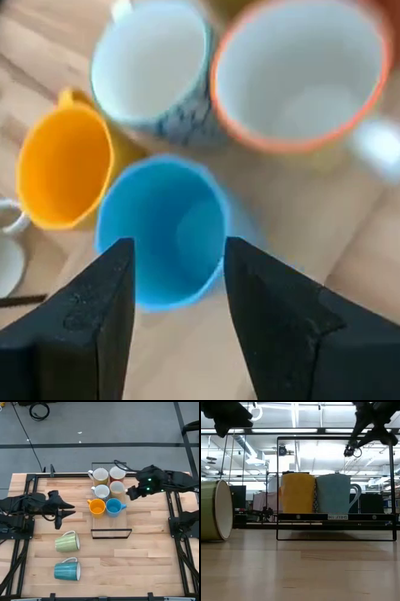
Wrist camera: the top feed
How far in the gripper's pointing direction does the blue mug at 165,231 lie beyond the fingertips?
165 millimeters
